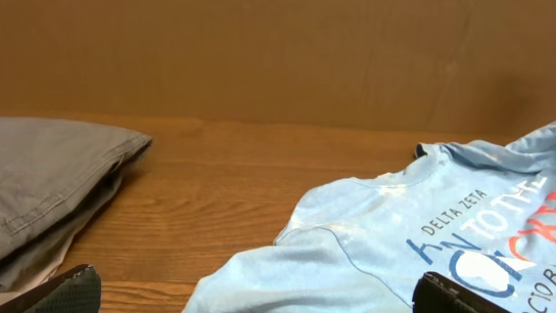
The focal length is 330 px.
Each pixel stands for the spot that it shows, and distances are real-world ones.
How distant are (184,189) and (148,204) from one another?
48 millimetres

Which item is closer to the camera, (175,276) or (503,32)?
(175,276)

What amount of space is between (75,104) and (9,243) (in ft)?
1.433

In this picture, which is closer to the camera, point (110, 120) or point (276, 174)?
point (276, 174)

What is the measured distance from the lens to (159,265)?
0.300 meters

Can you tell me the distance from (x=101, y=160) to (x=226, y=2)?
1.054 ft

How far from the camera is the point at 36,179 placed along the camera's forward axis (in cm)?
28.0

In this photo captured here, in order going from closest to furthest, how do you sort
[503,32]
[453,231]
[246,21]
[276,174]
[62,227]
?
[62,227]
[453,231]
[276,174]
[246,21]
[503,32]

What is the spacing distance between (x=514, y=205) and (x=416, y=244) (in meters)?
0.152

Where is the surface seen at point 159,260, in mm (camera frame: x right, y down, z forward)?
(-112, 98, 306)

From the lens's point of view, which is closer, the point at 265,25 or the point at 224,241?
the point at 224,241

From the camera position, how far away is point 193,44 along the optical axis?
540 millimetres

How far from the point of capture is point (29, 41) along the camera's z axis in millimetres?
514

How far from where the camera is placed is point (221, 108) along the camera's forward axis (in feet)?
1.987

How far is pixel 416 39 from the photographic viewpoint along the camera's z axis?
0.567 meters

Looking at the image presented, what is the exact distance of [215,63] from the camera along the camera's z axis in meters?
0.559

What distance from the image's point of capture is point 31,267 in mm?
251

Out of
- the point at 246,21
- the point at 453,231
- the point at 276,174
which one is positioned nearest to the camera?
the point at 453,231

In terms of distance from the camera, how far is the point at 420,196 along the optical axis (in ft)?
1.341

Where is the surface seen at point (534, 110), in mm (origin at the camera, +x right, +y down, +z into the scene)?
(491, -87, 660)

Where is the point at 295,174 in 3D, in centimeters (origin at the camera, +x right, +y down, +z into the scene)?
(2.5, 2.5, 46.8)

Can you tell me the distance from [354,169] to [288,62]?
213 millimetres

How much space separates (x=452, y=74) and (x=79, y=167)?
60.1cm
